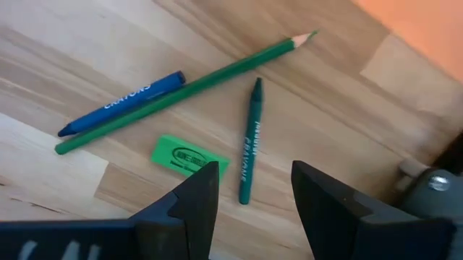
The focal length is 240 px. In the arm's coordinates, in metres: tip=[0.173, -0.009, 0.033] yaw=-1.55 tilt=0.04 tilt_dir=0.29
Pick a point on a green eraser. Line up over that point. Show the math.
Green eraser: at (177, 154)
Spot straight below the gripper: (252, 135)
Error right in the picture ~ -0.049 m
Error up in the picture ~ -0.013 m
Picture right, in the arm's axes = (cos(yaw), sin(yaw)) = (cos(-1.55), sin(-1.55)) = (0.021, -1.000)
Picture up, in the arm's axes = (-sin(yaw), cos(yaw)) = (1.000, 0.021)
Move = error right * picture right + error up * picture up = -0.049 * (0.021, -1.000) + (-0.013) * (1.000, 0.021) = (-0.014, 0.049) m
Target = tip + move = (0.173, -0.009) + (-0.014, 0.049) = (0.159, 0.040) m
Distance to move = sqrt((-0.014)**2 + 0.049**2) = 0.051 m
Lined up already (within 0.02 m)? 0.051 >= 0.02, so no
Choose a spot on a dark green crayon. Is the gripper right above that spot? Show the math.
Dark green crayon: at (253, 128)
Spot straight below the gripper: (252, 135)
Error right in the picture ~ 0.001 m
Error up in the picture ~ 0.005 m
Picture right, in the arm's axes = (cos(yaw), sin(yaw)) = (cos(-1.55), sin(-1.55)) = (0.021, -1.000)
Picture up, in the arm's axes = (-sin(yaw), cos(yaw)) = (1.000, 0.021)
Move = error right * picture right + error up * picture up = 0.001 * (0.021, -1.000) + 0.005 * (1.000, 0.021) = (0.005, -0.001) m
Target = tip + move = (0.173, -0.009) + (0.005, -0.001) = (0.178, -0.010) m
Distance to move = sqrt(0.005**2 + (-0.001)**2) = 0.005 m
Lined up (within 0.02 m)? 0.005 < 0.02, so yes
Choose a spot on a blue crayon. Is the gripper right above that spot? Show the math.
Blue crayon: at (168, 84)
Spot straight below the gripper: (252, 135)
Error right in the picture ~ -0.050 m
Error up in the picture ~ 0.034 m
Picture right, in the arm's axes = (cos(yaw), sin(yaw)) = (cos(-1.55), sin(-1.55)) = (0.021, -1.000)
Picture up, in the arm's axes = (-sin(yaw), cos(yaw)) = (1.000, 0.021)
Move = error right * picture right + error up * picture up = -0.050 * (0.021, -1.000) + 0.034 * (1.000, 0.021) = (0.033, 0.051) m
Target = tip + move = (0.173, -0.009) + (0.033, 0.051) = (0.206, 0.042) m
Distance to move = sqrt(0.033**2 + 0.051**2) = 0.061 m
Lined up (within 0.02 m)? 0.061 >= 0.02, so no
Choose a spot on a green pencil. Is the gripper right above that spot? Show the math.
Green pencil: at (273, 51)
Spot straight below the gripper: (252, 135)
Error right in the picture ~ 0.012 m
Error up in the picture ~ 0.053 m
Picture right, in the arm's axes = (cos(yaw), sin(yaw)) = (cos(-1.55), sin(-1.55)) = (0.021, -1.000)
Picture up, in the arm's axes = (-sin(yaw), cos(yaw)) = (1.000, 0.021)
Move = error right * picture right + error up * picture up = 0.012 * (0.021, -1.000) + 0.053 * (1.000, 0.021) = (0.053, -0.011) m
Target = tip + move = (0.173, -0.009) + (0.053, -0.011) = (0.226, -0.020) m
Distance to move = sqrt(0.053**2 + (-0.011)**2) = 0.054 m
Lined up (within 0.02 m)? 0.054 >= 0.02, so no
